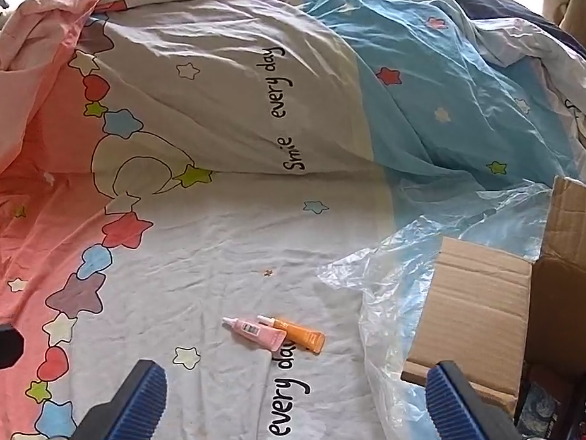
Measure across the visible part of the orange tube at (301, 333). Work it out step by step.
Real size ≈ 6.4 cm
Endpoints: (270, 317), (323, 345)
Size in pixels = √((323 − 270)² + (345 − 317)²) = 60 px
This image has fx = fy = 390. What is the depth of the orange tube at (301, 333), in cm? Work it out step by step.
Depth = focal length × real size ÷ size in pixels = 390 × 6.4 ÷ 60 = 41.6 cm
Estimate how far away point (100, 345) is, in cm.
40.7
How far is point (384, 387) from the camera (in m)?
0.363
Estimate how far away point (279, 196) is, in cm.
56.7
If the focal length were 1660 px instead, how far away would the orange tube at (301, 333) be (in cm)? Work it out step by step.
Depth = focal length × real size ÷ size in pixels = 1660 × 6.4 ÷ 60 = 177.1 cm
